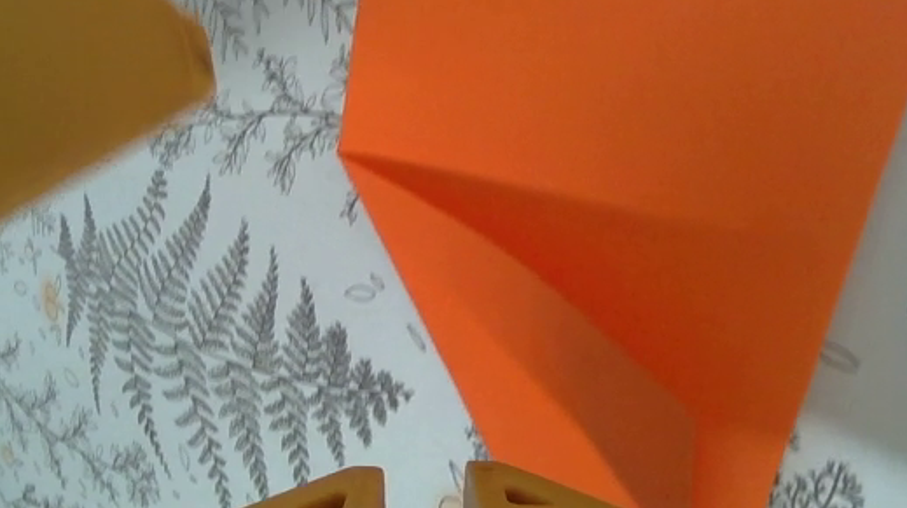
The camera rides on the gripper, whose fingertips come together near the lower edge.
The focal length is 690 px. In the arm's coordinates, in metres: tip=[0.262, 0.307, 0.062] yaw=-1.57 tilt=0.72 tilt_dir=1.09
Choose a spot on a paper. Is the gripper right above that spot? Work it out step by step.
Paper: at (616, 152)
Where the gripper would land: (575, 401)
Error right in the image ≈ 0.007 m
Error up in the image ≈ 0.047 m
Image right, in the arm's axes = (cos(yaw), sin(yaw)) = (cos(-1.57), sin(-1.57)) = (0.001, -1.000)
Image up, in the arm's axes = (-sin(yaw), cos(yaw)) = (1.000, 0.001)
Move = error right · image right + error up · image up = 0.007 · (0.001, -1.000) + 0.047 · (1.000, 0.001) = (0.047, -0.007) m
Goal = tip + move = (0.262, 0.307) + (0.047, -0.007) = (0.309, 0.300) m
Length of the move = √(0.047² + (-0.007)²) = 0.048 m
Lined up (within 0.02 m)? 0.048 ≥ 0.02, so no
